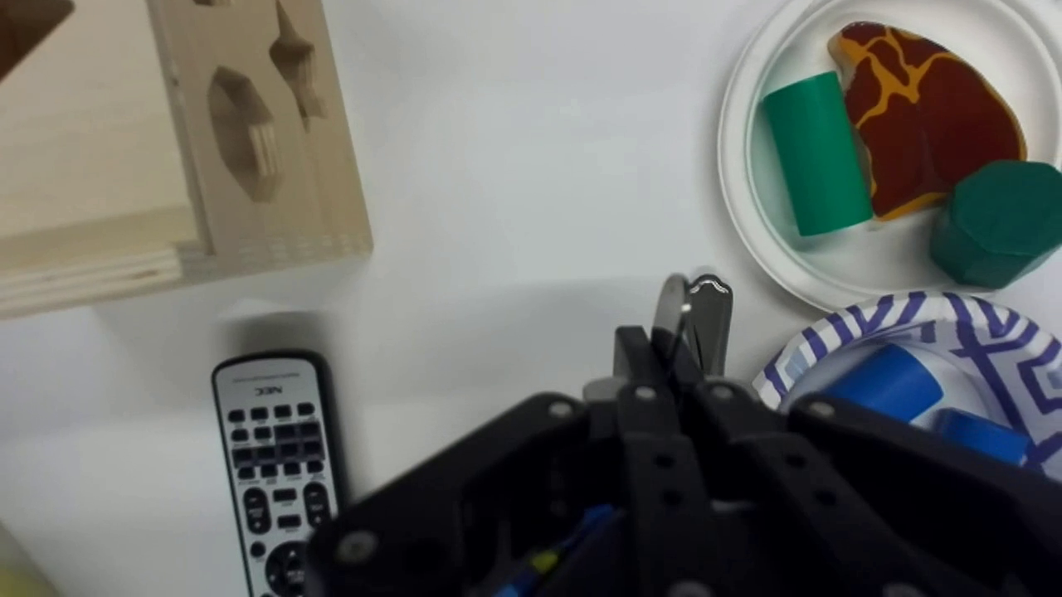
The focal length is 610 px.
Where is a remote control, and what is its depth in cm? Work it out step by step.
Location: (270, 384)
Edge pixels: (229, 483), (342, 465)
Apparent span = sqrt((342 - 229)^2 + (483 - 465)^2) = 114 px
True span ≈ 4.9 cm
Depth = focal length * true span / apparent span = 610 * 4.9 / 114 = 26.2 cm
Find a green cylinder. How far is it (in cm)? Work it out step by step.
Location: (827, 185)
Edge pixels: (798, 82), (839, 229)
Apparent span = sqrt((839 - 798)^2 + (229 - 82)^2) = 153 px
True span ≈ 6.0 cm
Depth = focal length * true span / apparent span = 610 * 6.0 / 153 = 23.9 cm
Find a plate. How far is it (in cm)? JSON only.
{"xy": [857, 264], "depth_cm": 26.8}
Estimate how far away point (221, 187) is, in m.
0.161
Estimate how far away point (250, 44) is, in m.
0.191
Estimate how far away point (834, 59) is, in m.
0.258
